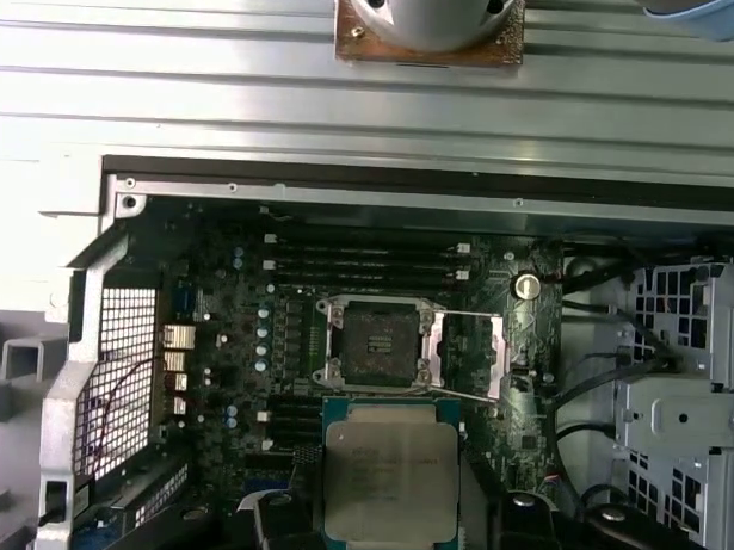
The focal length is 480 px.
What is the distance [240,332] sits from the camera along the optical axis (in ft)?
1.22

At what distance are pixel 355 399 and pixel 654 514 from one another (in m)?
0.32

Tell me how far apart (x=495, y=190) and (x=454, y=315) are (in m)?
0.16

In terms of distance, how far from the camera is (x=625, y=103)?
0.40 metres

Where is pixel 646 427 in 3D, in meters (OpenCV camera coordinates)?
(0.173, 0.095, 0.291)

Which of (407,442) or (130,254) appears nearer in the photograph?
(407,442)

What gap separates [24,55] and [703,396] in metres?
0.58

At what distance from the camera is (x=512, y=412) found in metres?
0.37

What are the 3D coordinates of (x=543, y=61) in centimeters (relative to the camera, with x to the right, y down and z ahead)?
(15.1, -18.3, 40.5)

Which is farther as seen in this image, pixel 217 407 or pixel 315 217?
pixel 217 407

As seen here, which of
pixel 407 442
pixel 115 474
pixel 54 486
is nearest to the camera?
pixel 407 442

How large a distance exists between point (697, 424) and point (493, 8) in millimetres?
331

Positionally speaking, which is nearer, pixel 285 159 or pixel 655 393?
pixel 655 393

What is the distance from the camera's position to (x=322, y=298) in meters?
0.37

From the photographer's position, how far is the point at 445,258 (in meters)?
0.37

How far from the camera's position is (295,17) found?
1.328 feet

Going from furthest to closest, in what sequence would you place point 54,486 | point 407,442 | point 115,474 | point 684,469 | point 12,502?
point 12,502 > point 684,469 > point 115,474 > point 54,486 > point 407,442

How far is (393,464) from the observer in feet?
0.49

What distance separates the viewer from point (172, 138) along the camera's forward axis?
0.40m

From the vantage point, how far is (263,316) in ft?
1.20

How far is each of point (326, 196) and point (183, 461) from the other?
0.24m

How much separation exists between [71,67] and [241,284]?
9.60 inches

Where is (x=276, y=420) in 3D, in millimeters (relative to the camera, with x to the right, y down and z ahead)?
(-71, 113, 367)
